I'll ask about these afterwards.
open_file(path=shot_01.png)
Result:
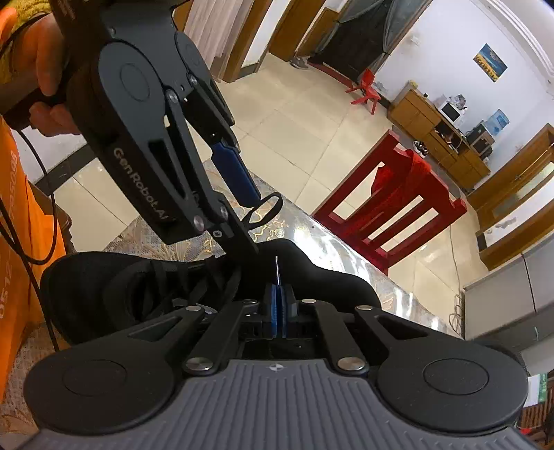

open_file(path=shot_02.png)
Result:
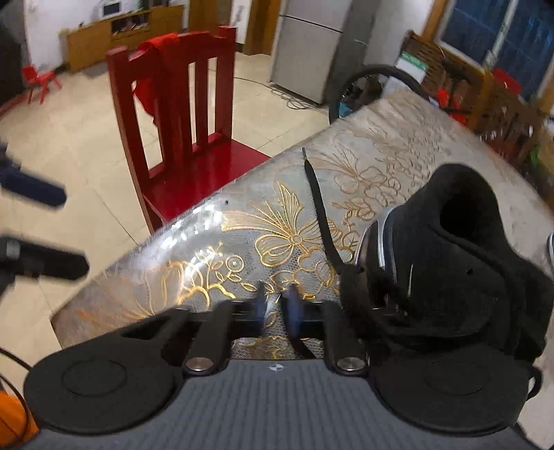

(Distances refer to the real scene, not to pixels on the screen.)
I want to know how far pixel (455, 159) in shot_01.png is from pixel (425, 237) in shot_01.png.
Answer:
3.11m or so.
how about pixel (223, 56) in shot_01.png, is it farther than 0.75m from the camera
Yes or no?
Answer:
Yes.
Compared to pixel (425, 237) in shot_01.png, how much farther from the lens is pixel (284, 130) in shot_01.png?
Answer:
1.02m behind.
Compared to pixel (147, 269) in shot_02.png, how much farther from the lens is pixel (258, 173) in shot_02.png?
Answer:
Around 0.07m, I think.
